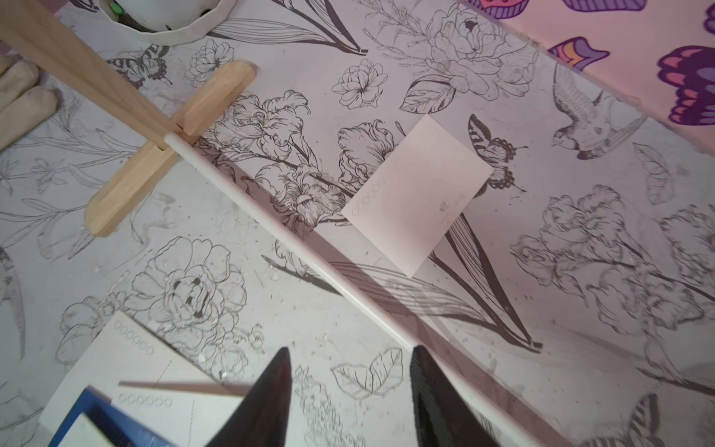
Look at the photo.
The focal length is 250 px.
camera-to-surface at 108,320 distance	23.7 cm.
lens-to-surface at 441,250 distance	25.3 cm.
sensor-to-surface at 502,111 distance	28.5 cm.
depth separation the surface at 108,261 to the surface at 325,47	5.4 cm.
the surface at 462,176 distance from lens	26.9 cm.
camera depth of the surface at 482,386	22.7 cm.
